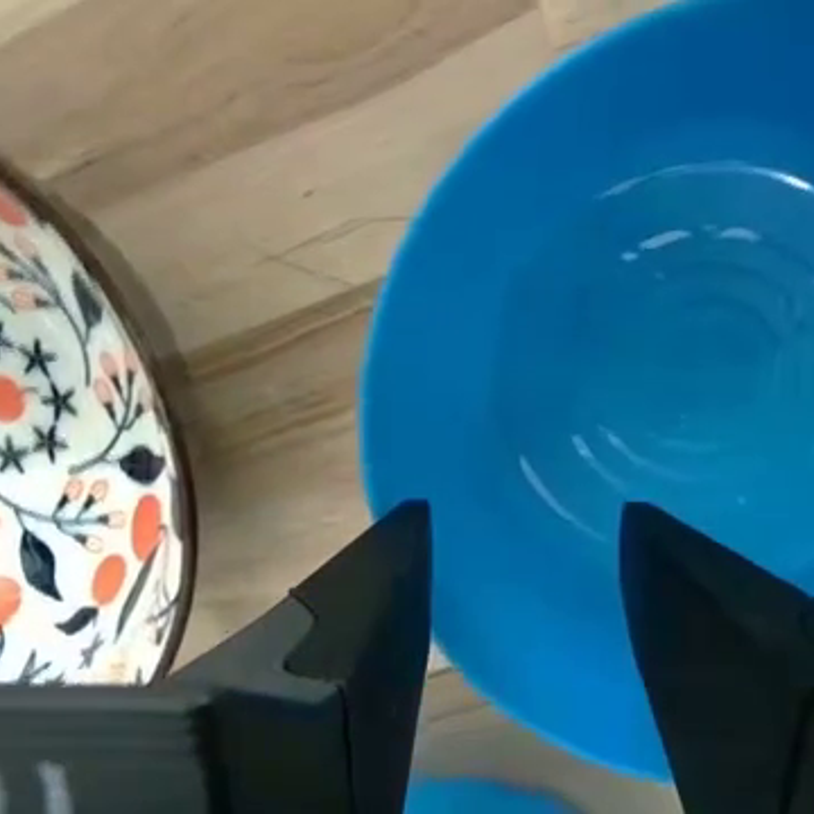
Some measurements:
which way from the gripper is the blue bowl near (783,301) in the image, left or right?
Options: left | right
right
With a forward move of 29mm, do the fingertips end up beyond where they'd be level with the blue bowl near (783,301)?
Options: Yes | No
No
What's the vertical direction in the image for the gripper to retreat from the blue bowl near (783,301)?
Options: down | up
down
